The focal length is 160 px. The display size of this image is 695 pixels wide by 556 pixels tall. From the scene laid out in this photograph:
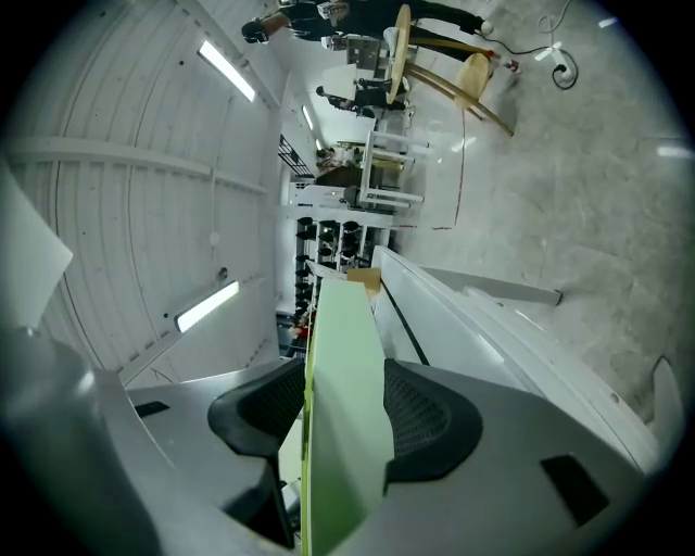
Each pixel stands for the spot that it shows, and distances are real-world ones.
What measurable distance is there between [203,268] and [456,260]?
119.37 inches

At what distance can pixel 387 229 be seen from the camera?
2.93 meters

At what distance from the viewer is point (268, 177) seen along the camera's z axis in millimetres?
3060

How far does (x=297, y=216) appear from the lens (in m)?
3.19

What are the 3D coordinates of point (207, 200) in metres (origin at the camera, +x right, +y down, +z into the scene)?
(-1.938, -1.121, 1.816)

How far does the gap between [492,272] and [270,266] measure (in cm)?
402.1

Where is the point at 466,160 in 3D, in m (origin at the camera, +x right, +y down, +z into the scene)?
(0.971, -0.947, 0.962)

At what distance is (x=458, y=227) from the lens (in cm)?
113.3

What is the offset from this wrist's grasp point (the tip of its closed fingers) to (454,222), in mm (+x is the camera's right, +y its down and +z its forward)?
(930, -531, 1085)

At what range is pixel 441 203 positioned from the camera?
4.547 feet

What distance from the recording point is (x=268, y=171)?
3.01m

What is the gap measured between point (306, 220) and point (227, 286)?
168.2 cm

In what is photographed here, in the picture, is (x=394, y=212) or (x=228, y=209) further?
(x=394, y=212)

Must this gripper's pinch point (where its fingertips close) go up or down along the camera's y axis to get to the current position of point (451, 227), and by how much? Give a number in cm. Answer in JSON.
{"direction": "up", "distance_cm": 49.5}

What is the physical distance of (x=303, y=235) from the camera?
2.90 m

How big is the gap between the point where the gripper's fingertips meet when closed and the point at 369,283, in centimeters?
19.4

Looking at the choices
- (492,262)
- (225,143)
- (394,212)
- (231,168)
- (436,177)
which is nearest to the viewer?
(492,262)

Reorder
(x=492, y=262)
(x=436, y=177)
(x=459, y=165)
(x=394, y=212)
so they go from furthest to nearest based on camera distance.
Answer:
1. (x=394, y=212)
2. (x=436, y=177)
3. (x=459, y=165)
4. (x=492, y=262)

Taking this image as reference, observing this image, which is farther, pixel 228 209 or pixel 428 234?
pixel 228 209

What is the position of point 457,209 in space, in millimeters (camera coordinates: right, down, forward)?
(929, -575, 1136)

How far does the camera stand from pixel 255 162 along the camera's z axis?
2.69 m

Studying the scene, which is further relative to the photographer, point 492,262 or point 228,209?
point 228,209

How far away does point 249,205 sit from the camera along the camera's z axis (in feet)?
9.38

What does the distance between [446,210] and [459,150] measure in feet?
1.81

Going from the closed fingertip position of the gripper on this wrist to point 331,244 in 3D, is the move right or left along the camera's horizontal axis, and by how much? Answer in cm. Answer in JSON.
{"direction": "left", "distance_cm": 22.9}

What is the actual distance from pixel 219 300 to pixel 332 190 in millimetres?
4565

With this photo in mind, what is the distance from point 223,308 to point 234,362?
1.21m
